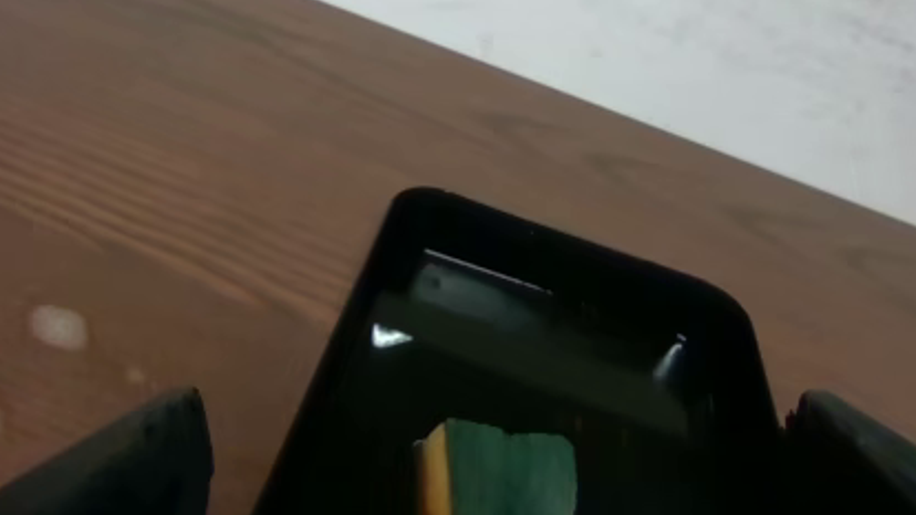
Measured at the fingertips, my distance to the sponge @ 498,494 is 16.5 centimeters.
